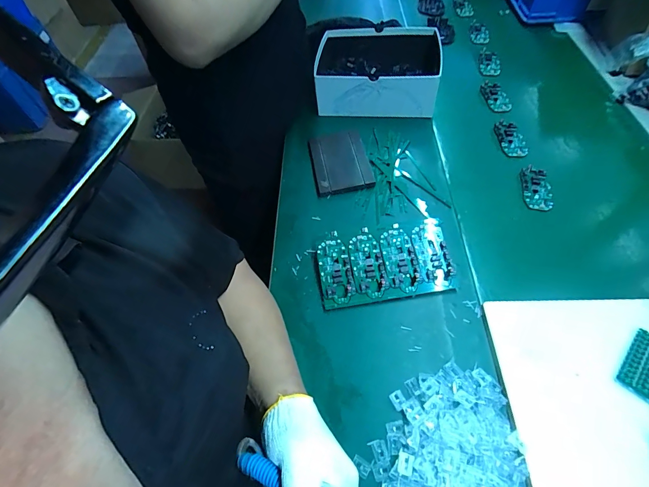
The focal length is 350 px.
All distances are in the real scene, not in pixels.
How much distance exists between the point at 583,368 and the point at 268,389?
368 millimetres

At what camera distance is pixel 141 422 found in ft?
0.692

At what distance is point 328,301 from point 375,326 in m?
0.072

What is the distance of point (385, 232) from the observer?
52.1cm

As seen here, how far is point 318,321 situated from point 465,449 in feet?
0.726

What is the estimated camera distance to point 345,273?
0.494 m

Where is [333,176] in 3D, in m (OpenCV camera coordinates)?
(0.016, -0.114, 0.599)

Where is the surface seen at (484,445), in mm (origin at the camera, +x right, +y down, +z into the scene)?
(170, 214, 372)

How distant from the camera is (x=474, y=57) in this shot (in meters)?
0.856

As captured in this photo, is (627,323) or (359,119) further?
(359,119)

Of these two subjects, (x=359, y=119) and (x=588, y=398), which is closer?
(x=588, y=398)

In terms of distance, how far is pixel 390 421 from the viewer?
40.7 centimetres

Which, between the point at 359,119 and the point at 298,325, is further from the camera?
the point at 359,119

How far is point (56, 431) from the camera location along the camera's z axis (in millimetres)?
176

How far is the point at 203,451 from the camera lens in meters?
0.262

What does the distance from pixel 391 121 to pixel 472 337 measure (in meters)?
0.430

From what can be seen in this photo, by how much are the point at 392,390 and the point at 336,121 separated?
496mm

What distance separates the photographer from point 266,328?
416mm

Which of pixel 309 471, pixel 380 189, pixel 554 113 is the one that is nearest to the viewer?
pixel 309 471

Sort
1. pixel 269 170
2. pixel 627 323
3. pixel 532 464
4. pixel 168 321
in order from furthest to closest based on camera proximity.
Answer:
pixel 269 170 > pixel 627 323 > pixel 532 464 > pixel 168 321

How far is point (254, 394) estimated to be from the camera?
0.380 m

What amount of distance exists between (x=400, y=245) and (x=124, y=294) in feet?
1.223

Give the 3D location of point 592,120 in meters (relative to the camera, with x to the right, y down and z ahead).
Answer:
(0.622, -0.286, 0.814)
